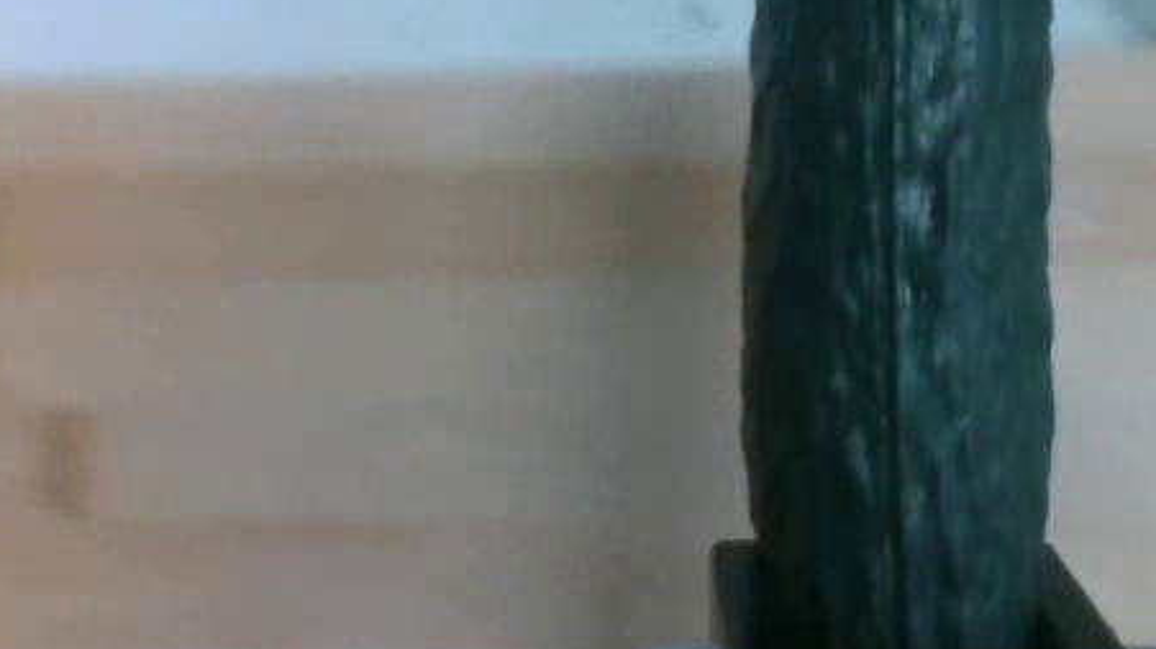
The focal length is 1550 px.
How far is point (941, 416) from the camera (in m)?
0.148
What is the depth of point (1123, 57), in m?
0.297
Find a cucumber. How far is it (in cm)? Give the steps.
Position in the image: (903, 324)
Edge pixels: (745, 295), (1050, 299)
Apparent size = √((1050 - 745)² + (299 - 295)²) = 305 px
Actual size ≈ 3.1 cm
Depth = focal length · actual size / apparent size = 1550 · 3.1 / 305 = 15.8 cm
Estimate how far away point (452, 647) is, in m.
0.282
